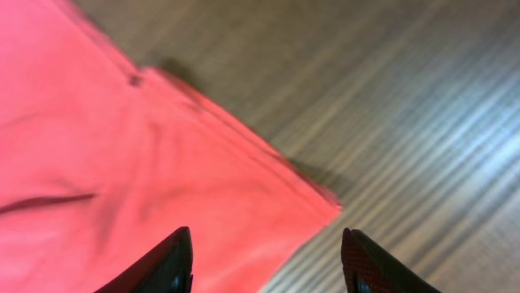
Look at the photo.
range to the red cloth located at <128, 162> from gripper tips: 15.8 centimeters.
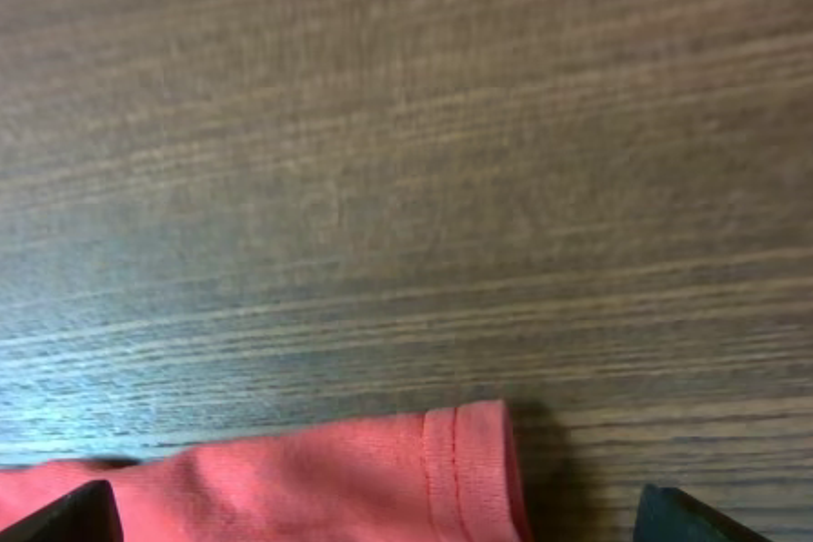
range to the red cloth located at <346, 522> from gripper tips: 2.6 centimeters.
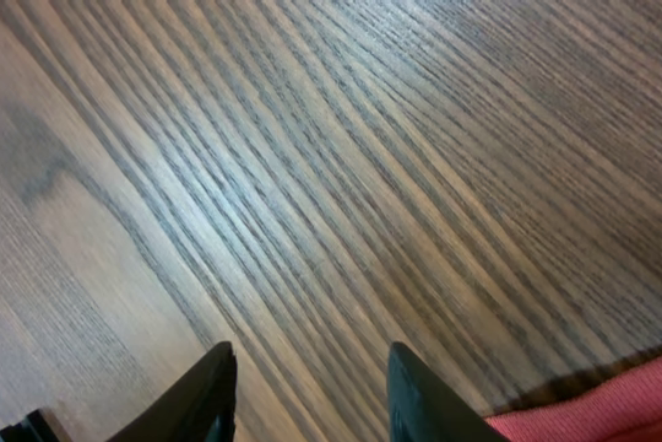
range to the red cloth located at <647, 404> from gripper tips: 8.9 centimeters.
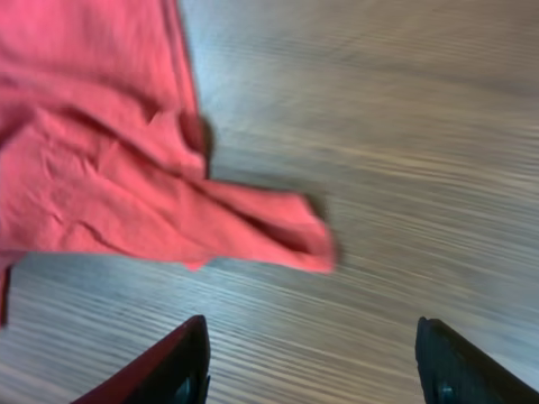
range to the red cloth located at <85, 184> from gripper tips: 20.7 centimeters.
